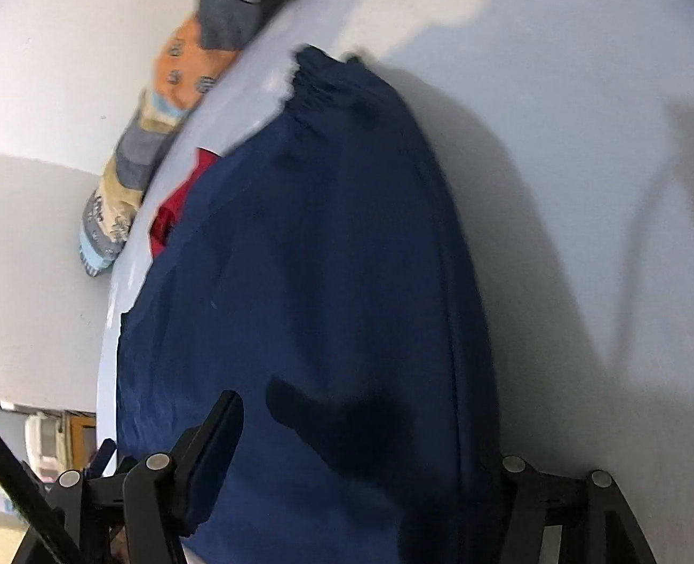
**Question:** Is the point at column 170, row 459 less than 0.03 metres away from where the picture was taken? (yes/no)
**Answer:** No

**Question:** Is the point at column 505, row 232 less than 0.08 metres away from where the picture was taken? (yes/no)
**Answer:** No

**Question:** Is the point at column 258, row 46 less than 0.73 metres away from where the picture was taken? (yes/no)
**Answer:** Yes

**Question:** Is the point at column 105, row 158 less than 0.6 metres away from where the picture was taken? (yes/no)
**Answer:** No

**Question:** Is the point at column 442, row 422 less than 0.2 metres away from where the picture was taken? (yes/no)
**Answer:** Yes

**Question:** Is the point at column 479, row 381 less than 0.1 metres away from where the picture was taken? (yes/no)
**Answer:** Yes

